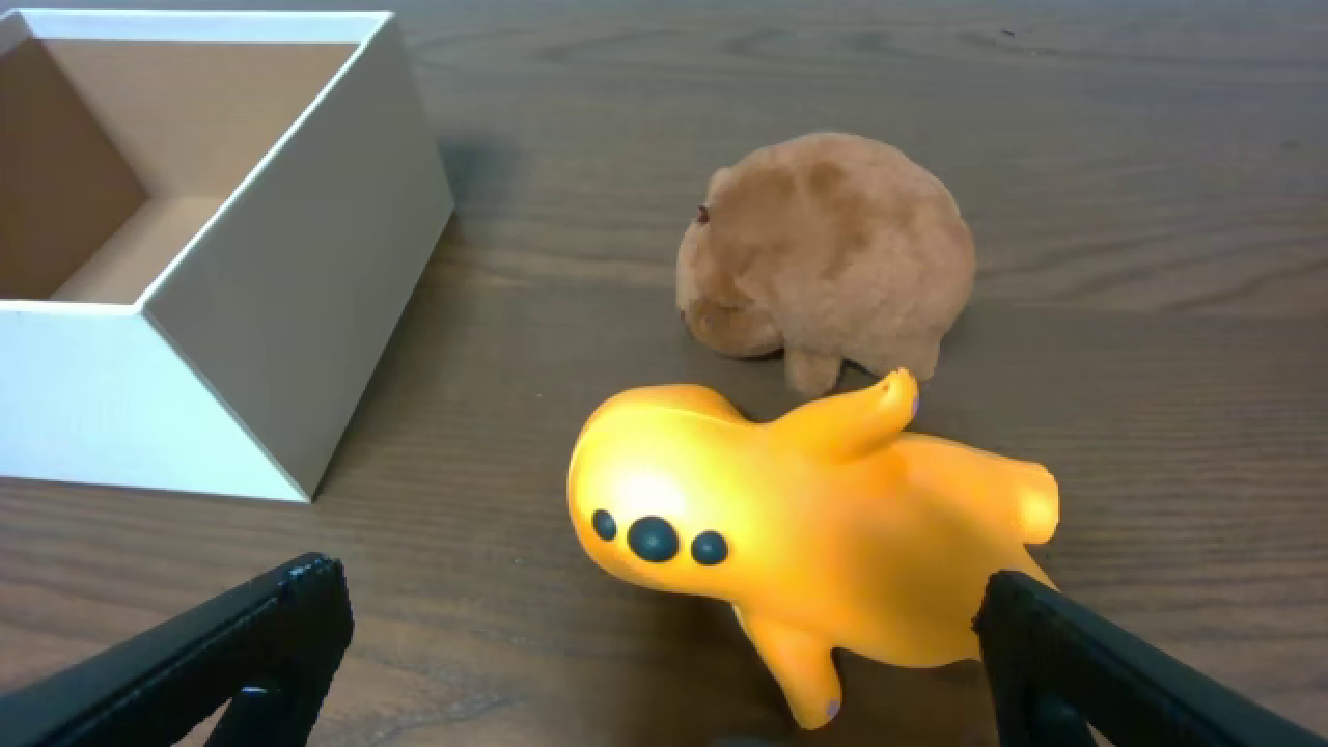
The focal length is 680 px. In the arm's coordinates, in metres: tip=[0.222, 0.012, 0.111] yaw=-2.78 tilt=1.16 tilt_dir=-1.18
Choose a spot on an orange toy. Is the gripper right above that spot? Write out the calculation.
Orange toy: pixel (826, 519)
Going straight down, the gripper lands: below the picture
Offset right in the picture ≈ 0.039 m
Offset up in the picture ≈ 0.049 m
Picture right, in the arm's axes = (cos(yaw), sin(yaw)) = (cos(-2.78), sin(-2.78)) = (-0.935, -0.354)
Picture up, in the arm's axes = (-sin(yaw), cos(yaw)) = (0.354, -0.935)
Move = offset right · picture right + offset up · picture up = 0.039 · (-0.935, -0.354) + 0.049 · (0.354, -0.935) = (-0.019, -0.060) m
New position = tip + move = (0.222, 0.012) + (-0.019, -0.060) = (0.203, -0.048) m
Length of the move = √((-0.019)² + (-0.060)²) = 0.063 m
Lined up (within 0.02 m)? 0.063 ≥ 0.02, so no
